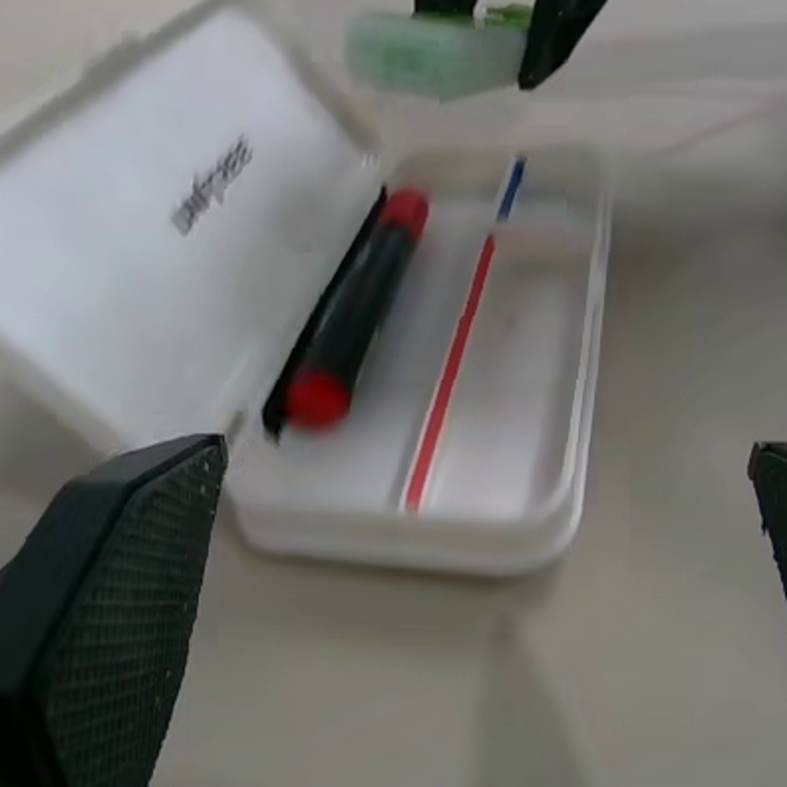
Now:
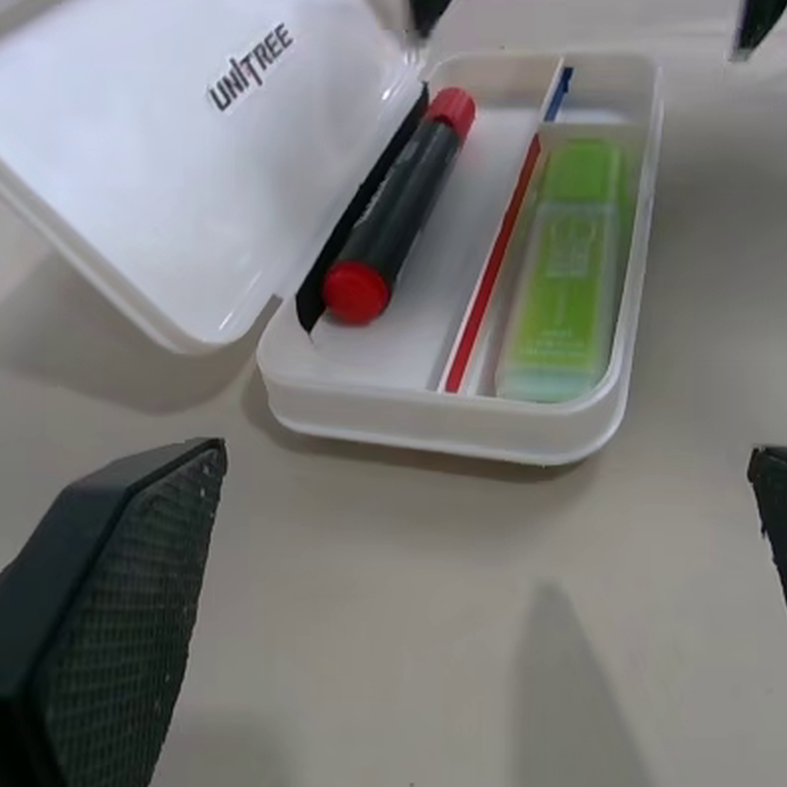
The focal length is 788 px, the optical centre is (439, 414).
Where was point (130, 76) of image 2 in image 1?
[92, 208]
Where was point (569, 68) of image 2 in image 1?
[521, 163]
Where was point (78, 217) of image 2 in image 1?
[43, 353]
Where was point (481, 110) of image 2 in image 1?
[435, 211]
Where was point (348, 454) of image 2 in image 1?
[316, 565]
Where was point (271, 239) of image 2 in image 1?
[235, 353]
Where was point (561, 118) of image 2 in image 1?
[514, 214]
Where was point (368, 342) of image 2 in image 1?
[330, 451]
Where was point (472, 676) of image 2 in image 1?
out of view
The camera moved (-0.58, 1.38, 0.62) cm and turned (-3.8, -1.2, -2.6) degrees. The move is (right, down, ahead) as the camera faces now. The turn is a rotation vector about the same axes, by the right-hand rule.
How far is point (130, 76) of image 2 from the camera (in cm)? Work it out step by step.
Match in image 1: (92, 208)
Lens distortion: small
Corrected for the turn = (92, 208) rotated by (3.8, 1.2, 2.6) degrees = (116, 138)
Parallax in y = 138 - 76 = 62 px
Pixels from centre = 138 - 414 = -276 px
Depth = (focal length * move down - pixels from centre * move ahead) / parallax = (788 * 1.38 - (-276) * 0.62) / 62 = (1087.44 - (-171.12)) / 62 = 1258.56 / 62 = 20.3 cm
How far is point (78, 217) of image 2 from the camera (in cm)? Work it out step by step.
Match in image 1: (43, 353)
Lens distortion: small
Corrected for the turn = (43, 353) rotated by (3.8, 1.2, 2.6) degrees = (65, 283)
Parallax in y = 283 - 217 = 66 px
Pixels from centre = 283 - 414 = -131 px
Depth = (focal length * move down - pixels from centre * move ahead) / parallax = (788 * 1.38 - (-131) * 0.62) / 66 = (1087.44 - (-81.22)) / 66 = 1168.66 / 66 = 17.7 cm
